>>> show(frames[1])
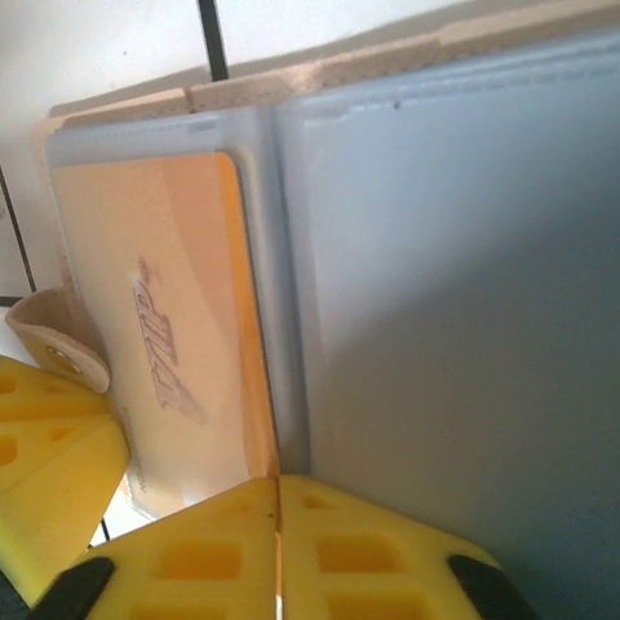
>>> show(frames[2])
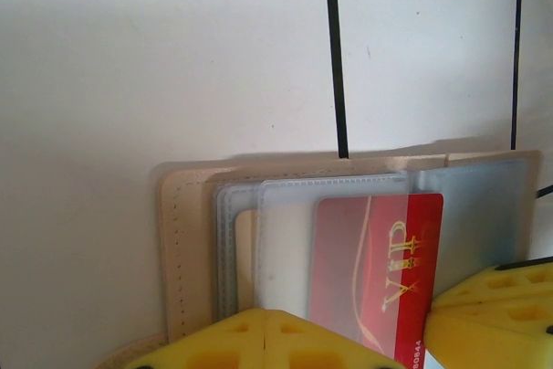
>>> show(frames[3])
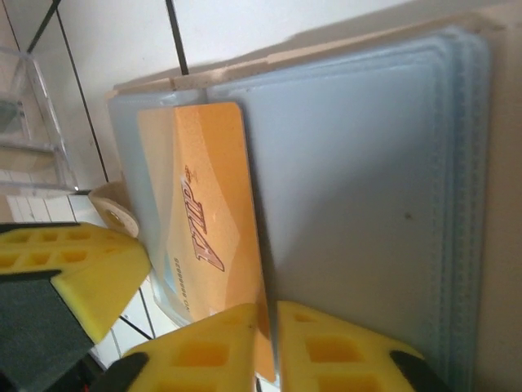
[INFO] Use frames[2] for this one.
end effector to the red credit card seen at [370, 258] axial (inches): 0.9
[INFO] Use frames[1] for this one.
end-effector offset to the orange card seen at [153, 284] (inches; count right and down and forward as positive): -0.9, -1.4, +0.8
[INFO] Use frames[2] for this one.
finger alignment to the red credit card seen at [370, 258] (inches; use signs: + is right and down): +1.3, -0.2
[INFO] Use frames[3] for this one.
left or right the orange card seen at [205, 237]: left
